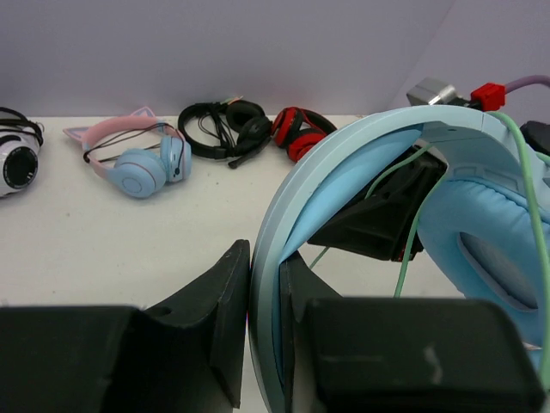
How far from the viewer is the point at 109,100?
0.656 metres

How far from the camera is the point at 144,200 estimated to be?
0.589 metres

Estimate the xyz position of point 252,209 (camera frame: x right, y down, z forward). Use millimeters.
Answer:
(-48, -2, 647)

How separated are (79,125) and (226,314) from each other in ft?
2.315

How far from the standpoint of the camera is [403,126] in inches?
5.15

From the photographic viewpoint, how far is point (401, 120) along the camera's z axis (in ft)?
0.427

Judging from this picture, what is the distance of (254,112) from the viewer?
0.723 meters

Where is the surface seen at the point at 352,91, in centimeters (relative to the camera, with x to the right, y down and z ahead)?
(20.0, -31.5, 88.7)

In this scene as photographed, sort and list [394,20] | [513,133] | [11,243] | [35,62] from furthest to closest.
[394,20]
[35,62]
[11,243]
[513,133]

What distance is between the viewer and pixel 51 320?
3.3 cm

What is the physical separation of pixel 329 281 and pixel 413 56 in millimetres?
648

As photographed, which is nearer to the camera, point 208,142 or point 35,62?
point 35,62

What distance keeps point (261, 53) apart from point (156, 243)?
443 millimetres

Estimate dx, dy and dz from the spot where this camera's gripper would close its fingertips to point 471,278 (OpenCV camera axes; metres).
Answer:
(0.122, 0.024, 0.050)

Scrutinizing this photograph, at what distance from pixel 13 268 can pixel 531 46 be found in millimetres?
977

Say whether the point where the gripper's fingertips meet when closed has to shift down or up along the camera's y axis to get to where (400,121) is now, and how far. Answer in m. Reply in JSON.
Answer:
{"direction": "up", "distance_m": 0.051}

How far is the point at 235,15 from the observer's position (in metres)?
0.618

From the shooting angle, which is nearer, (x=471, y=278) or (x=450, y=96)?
(x=471, y=278)

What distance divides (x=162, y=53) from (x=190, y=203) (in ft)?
0.941

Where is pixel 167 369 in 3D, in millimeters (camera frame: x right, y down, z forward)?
(-16, 23, 49)

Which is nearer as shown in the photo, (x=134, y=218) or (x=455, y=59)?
(x=134, y=218)

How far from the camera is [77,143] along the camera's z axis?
0.620 metres

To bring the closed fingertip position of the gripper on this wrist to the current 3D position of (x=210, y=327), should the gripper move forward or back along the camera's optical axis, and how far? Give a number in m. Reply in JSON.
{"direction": "back", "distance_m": 0.087}

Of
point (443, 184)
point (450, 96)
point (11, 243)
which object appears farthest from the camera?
point (11, 243)

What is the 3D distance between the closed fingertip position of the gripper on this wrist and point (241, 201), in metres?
0.504

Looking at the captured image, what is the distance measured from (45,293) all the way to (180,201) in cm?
24.6

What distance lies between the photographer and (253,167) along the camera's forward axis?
717 mm
